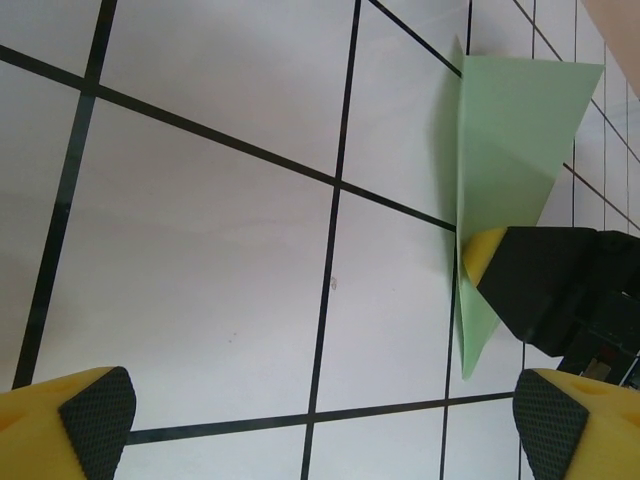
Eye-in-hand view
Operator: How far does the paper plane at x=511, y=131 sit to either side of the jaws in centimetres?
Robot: Right 12.5cm.
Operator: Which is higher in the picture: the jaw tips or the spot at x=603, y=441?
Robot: The jaw tips.
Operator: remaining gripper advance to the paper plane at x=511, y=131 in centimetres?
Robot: 19.7cm.
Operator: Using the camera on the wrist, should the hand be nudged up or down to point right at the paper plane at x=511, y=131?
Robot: Up.
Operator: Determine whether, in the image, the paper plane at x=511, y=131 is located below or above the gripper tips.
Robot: Above.
